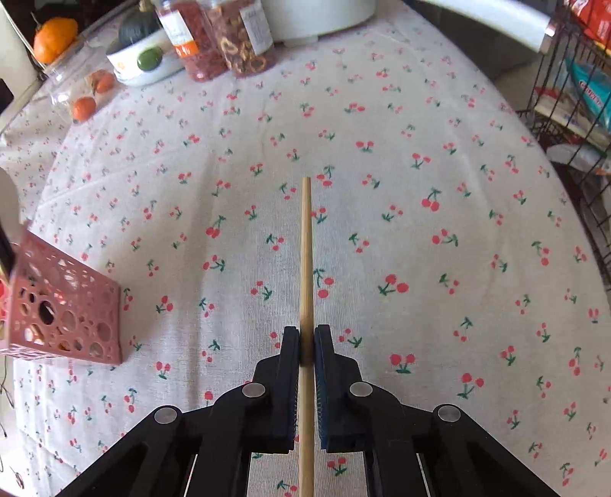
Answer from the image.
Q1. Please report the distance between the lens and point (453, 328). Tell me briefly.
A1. The range from the camera to point (453, 328) is 5.6 inches.

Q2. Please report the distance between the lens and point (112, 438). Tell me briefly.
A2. The range from the camera to point (112, 438) is 5.6 inches.

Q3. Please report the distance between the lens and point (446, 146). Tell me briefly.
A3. The range from the camera to point (446, 146) is 7.4 inches.

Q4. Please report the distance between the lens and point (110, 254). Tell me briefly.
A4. The range from the camera to point (110, 254) is 8.1 inches.

